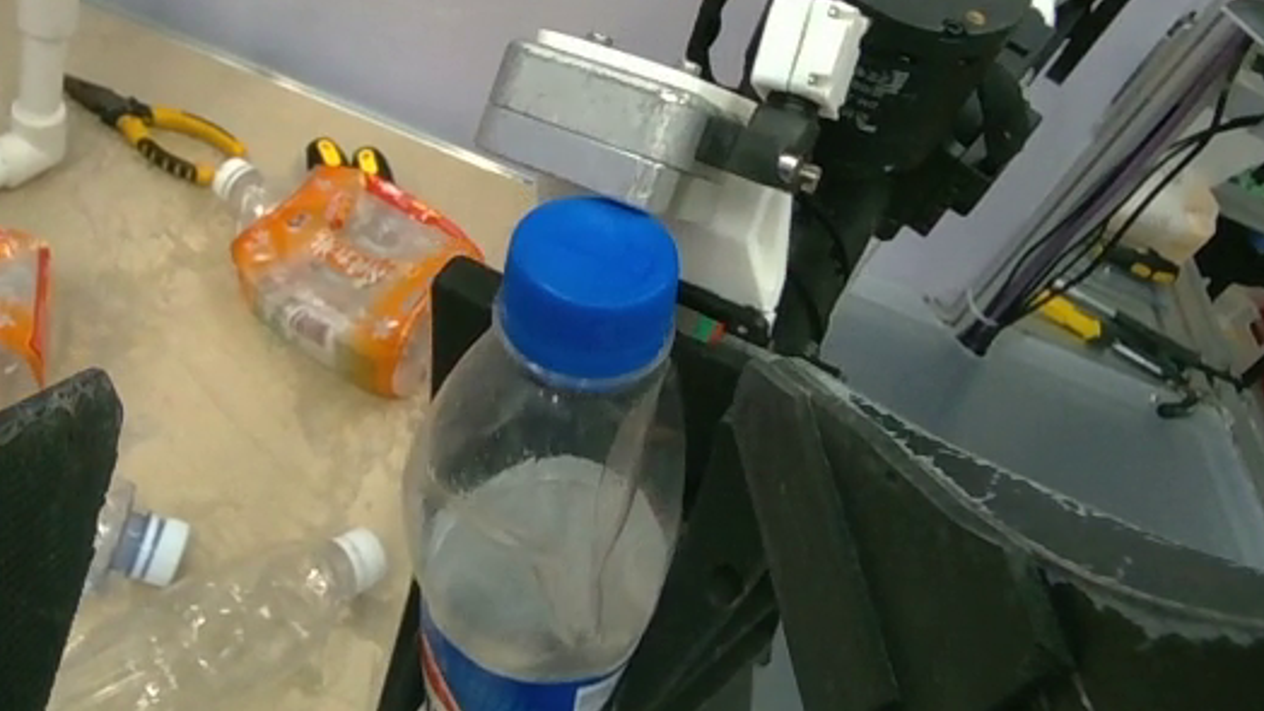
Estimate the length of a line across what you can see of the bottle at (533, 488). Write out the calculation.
True size: about 5.4 cm
Opposite edges: (406, 488), (681, 488)
Size in pixels = 681 - 406 = 275 px
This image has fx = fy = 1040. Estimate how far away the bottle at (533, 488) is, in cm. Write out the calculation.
Depth = focal length * true size / size in pixels = 1040 * 5.4 / 275 = 20.4 cm
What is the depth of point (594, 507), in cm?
19.0
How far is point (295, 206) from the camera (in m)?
0.68
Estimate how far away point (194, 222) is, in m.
0.71
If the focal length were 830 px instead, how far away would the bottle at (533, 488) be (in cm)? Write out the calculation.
Depth = focal length * true size / size in pixels = 830 * 5.4 / 275 = 16.3 cm
